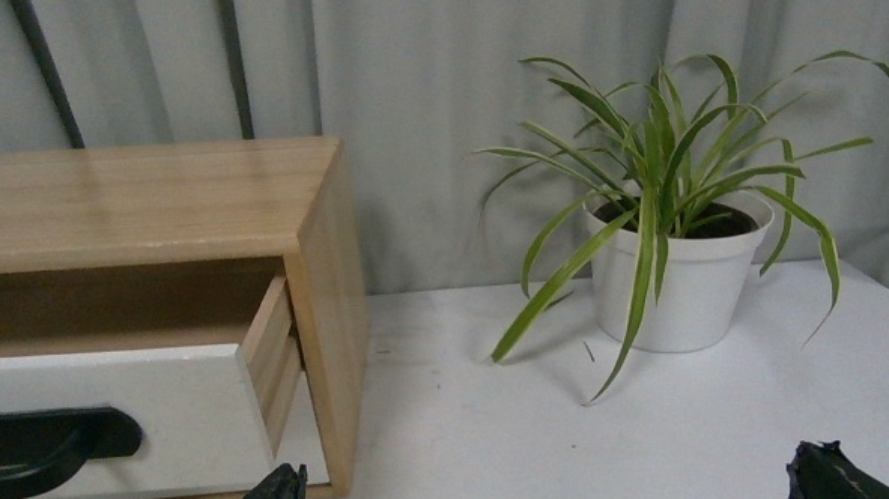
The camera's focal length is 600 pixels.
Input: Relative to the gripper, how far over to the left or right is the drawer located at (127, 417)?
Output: Left by 6.4 in.
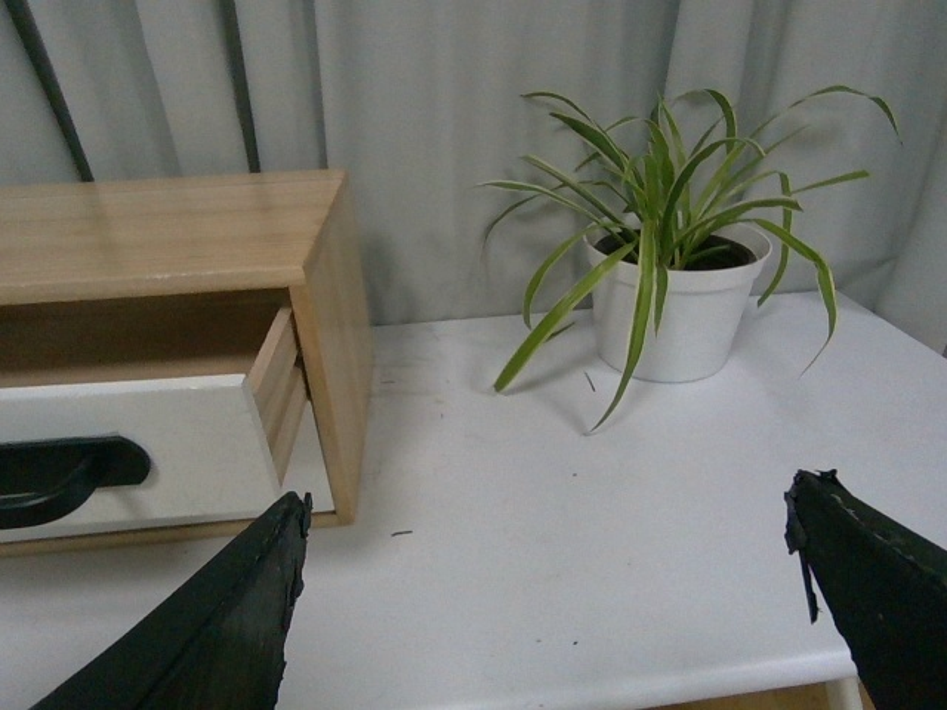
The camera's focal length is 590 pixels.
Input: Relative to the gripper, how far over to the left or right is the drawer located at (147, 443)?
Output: Left by 6.2 in.
